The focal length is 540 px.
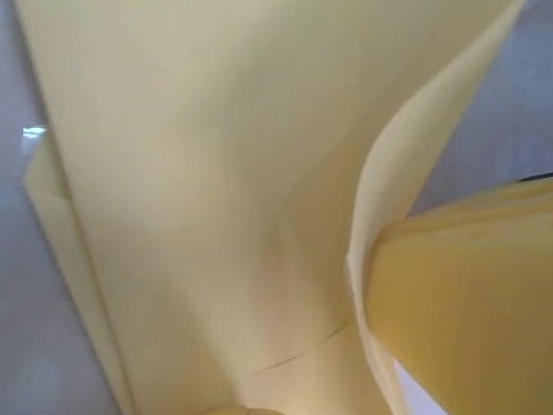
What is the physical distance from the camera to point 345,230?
10.0cm

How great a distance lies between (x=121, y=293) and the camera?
7.7 centimetres

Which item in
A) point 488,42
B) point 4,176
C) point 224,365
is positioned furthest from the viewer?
point 488,42

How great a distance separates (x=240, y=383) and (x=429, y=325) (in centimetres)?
3.3

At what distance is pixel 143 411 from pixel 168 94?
4.9cm

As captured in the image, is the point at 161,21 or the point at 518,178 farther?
the point at 518,178

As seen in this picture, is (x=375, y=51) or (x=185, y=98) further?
(x=375, y=51)

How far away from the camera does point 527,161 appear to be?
0.13 m

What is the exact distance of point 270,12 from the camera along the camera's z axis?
8.5 centimetres

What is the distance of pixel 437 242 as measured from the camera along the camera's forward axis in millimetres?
83

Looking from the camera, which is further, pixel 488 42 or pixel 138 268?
pixel 488 42

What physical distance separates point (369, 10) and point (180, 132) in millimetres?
43

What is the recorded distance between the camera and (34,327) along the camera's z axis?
0.235ft

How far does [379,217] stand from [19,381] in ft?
0.23

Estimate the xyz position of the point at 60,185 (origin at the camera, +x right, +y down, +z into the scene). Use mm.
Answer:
(-29, -3, 71)

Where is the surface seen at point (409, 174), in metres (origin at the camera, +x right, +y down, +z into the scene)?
(0.026, -0.006, 0.108)

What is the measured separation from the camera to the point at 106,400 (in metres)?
0.08

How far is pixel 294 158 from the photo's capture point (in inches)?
3.58

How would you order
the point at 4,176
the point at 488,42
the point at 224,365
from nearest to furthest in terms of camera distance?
the point at 4,176 → the point at 224,365 → the point at 488,42

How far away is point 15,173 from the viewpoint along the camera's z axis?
0.07m

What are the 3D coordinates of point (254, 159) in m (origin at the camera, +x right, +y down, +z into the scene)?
(-0.004, -0.008, 0.086)
